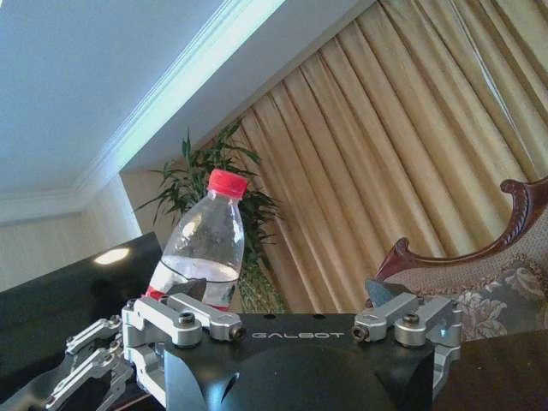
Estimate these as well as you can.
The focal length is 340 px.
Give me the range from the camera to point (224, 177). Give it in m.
0.285 m
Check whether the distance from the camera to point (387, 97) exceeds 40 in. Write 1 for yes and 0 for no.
1
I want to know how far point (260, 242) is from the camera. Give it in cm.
241.7 cm
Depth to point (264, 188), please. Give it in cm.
293.7 cm
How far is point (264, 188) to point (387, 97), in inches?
48.5 in
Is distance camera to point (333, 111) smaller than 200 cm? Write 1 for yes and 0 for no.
0
